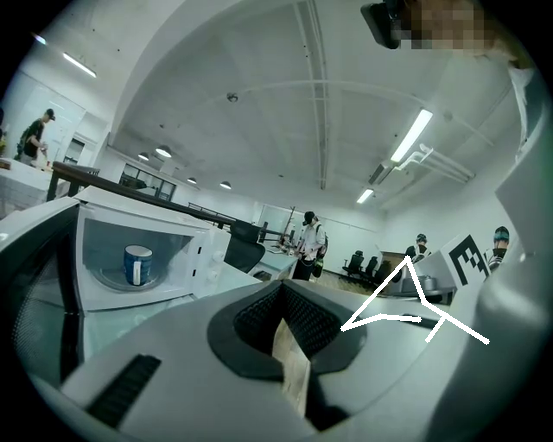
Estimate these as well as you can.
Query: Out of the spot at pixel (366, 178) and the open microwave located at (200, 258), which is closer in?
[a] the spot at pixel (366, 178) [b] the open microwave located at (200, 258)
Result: [b]
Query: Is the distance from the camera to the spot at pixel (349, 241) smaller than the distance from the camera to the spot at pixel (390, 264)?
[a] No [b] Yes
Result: [a]
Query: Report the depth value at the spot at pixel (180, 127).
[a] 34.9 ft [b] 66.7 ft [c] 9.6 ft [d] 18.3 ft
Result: [c]
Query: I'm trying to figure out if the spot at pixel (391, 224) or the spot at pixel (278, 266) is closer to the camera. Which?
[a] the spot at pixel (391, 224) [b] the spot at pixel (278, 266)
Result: [b]
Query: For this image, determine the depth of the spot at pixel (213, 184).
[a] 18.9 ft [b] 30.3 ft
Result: [a]
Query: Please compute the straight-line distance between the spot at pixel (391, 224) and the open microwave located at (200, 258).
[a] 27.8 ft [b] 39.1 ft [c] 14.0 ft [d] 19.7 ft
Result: [d]
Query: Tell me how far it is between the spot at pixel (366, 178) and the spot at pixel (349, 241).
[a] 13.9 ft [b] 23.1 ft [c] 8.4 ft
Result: [c]
